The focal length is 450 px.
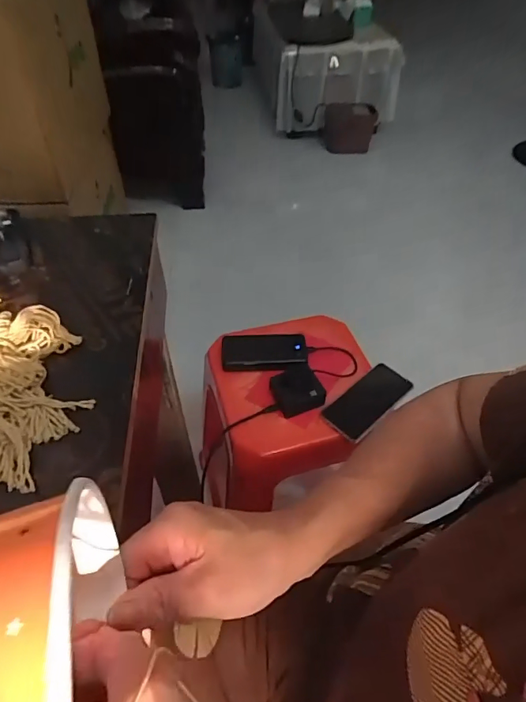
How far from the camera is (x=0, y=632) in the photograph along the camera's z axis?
125 mm

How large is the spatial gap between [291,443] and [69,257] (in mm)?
443

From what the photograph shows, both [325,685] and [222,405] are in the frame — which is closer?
[325,685]

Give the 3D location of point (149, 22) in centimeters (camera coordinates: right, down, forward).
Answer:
(-51.6, -149.3, 206.4)

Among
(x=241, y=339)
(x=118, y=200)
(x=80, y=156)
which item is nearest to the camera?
(x=241, y=339)

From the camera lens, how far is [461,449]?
1.202ft

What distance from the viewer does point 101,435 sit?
0.343m

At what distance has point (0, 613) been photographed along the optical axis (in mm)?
128

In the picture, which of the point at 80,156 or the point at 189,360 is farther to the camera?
the point at 189,360

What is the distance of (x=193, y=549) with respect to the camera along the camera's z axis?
0.256 meters

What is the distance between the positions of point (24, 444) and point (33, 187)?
1033 mm

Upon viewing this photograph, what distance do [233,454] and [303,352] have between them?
0.767ft

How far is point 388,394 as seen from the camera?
0.805 meters

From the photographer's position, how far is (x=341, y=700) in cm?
31.5

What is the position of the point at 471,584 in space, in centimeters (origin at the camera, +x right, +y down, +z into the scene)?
(11.4, 12.7, 24.7)

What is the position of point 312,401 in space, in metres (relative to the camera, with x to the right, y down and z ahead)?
(0.084, 0.087, 0.770)

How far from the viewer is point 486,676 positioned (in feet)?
0.741

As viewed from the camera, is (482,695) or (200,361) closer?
(482,695)

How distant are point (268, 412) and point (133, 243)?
0.384 meters

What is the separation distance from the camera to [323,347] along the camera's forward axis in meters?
0.872

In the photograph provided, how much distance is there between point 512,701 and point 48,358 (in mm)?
377

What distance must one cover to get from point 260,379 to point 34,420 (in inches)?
20.31

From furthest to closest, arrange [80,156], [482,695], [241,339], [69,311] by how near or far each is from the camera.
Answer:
[80,156], [241,339], [69,311], [482,695]
